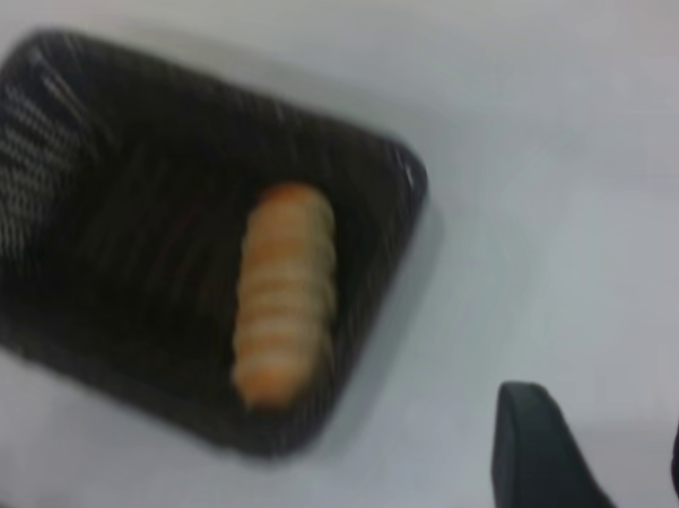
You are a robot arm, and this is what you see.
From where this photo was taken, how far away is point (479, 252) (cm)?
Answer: About 46.2 cm from the camera.
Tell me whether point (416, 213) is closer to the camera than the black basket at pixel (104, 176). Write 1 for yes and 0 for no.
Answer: 1
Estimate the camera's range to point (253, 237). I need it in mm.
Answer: About 435 mm from the camera.
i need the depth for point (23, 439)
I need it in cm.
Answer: Close to 48.5 cm.
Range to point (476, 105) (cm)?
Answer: I'd estimate 49.3 cm.
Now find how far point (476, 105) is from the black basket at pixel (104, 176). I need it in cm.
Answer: That's roughly 28.2 cm.
